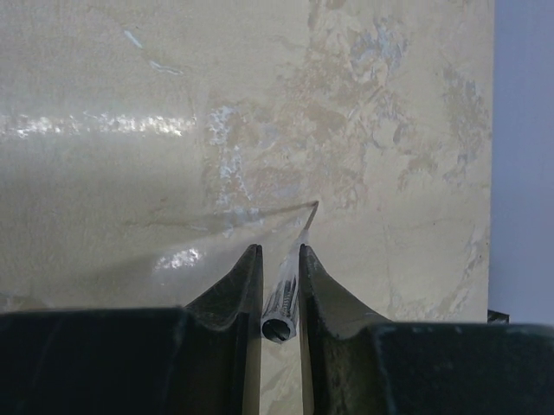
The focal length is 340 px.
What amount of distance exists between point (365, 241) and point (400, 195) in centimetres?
6.1

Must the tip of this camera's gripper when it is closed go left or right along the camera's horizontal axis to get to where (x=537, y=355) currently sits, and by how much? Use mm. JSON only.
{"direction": "right", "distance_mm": 26}

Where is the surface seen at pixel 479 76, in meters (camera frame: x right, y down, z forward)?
(0.228, -0.159, 0.392)

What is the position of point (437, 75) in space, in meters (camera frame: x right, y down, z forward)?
(0.152, -0.136, 0.334)

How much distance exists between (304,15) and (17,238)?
0.207 meters

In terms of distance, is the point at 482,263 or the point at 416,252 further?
the point at 482,263

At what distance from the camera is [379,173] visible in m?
0.289

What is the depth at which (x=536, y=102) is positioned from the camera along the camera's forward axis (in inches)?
16.14

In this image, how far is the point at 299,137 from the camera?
23.1 centimetres

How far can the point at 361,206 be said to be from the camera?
0.911 ft

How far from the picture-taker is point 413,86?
12.20 inches

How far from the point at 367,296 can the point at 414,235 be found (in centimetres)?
8.4

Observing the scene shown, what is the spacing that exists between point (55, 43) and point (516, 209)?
51.2 centimetres

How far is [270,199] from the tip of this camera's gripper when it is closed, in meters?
0.076

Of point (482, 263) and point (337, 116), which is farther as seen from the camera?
point (482, 263)

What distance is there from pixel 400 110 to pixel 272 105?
142mm

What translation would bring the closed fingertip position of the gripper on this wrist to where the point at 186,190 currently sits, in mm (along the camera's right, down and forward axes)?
(-51, -30, 36)

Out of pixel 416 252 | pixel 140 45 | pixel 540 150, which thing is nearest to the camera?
pixel 140 45

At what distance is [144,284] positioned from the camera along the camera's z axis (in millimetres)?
175

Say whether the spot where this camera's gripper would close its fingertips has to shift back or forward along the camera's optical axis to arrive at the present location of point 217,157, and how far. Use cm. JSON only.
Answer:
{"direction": "forward", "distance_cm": 4.5}

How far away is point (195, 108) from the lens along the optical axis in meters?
0.184

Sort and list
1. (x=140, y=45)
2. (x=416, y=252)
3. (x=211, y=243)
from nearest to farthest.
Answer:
(x=140, y=45)
(x=211, y=243)
(x=416, y=252)

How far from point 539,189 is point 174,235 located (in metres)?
0.453

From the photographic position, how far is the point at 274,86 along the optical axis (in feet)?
0.705

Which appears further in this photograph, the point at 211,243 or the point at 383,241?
the point at 383,241

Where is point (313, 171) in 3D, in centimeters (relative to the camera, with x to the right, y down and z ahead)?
(2.1, -2.9, 24.2)

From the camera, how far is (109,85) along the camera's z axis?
6.19 inches
